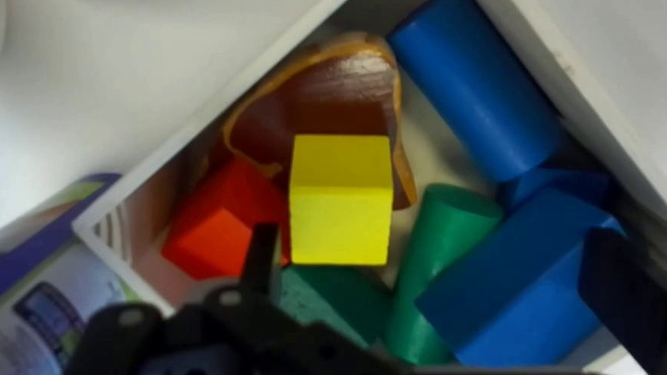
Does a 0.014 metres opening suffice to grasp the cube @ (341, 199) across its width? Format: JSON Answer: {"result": false}
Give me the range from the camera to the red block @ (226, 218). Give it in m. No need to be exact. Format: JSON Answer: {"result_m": 0.17}
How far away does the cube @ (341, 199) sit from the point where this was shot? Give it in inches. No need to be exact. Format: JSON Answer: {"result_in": 6}
